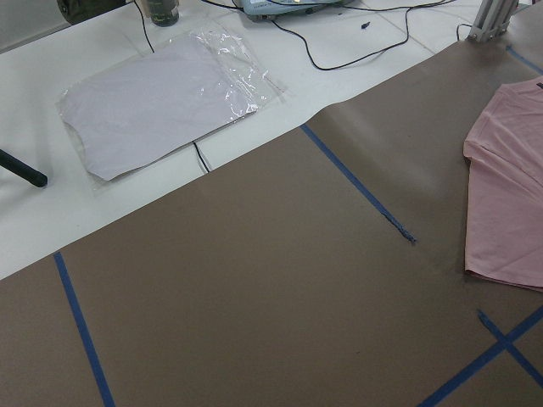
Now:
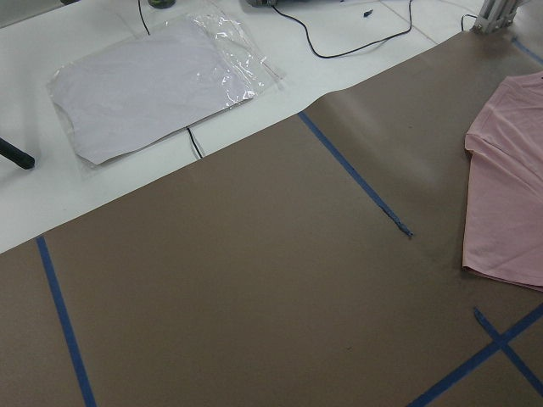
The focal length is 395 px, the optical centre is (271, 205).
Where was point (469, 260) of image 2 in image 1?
[471, 264]
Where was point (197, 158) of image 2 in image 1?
[204, 172]
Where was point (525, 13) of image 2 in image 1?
[518, 21]
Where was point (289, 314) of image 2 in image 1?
[299, 320]
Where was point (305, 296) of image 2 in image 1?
[314, 303]
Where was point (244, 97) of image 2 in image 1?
[248, 110]
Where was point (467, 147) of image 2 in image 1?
[465, 154]
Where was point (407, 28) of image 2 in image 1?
[404, 38]
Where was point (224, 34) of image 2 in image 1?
[226, 49]
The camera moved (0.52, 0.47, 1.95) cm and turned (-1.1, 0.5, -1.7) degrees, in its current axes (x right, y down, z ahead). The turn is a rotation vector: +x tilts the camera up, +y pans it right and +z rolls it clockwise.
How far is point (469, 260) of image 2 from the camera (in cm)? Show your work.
Same point in image 1: (471, 264)
Lens distortion: small
Without the rotation = (471, 264) rotated by (1.1, -0.5, 1.7) degrees = (464, 262)
Shift in x = 464 - 469 = -5 px, too small to triangulate
Depth: about 47.0 cm
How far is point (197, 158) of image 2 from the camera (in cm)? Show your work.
Same point in image 1: (204, 172)
Lens distortion: small
Without the rotation = (204, 172) rotated by (1.1, -0.5, 1.7) degrees = (201, 162)
Shift in x = 201 - 197 = 4 px, too small to triangulate
Depth: about 69.9 cm
